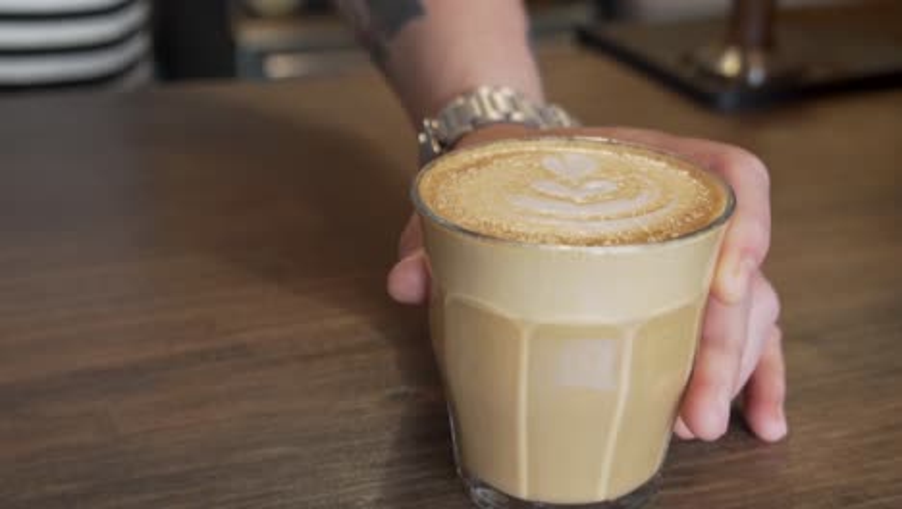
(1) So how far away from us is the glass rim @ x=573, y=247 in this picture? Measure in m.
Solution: Maybe 0.477 metres.
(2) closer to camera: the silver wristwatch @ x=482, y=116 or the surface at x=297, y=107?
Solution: Looks like the silver wristwatch @ x=482, y=116.
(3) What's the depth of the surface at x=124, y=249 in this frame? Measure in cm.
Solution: 68.5 centimetres or so.
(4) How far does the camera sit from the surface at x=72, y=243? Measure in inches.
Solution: It's about 27.1 inches away.
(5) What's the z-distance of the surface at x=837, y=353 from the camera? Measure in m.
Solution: Estimated at 0.611 metres.
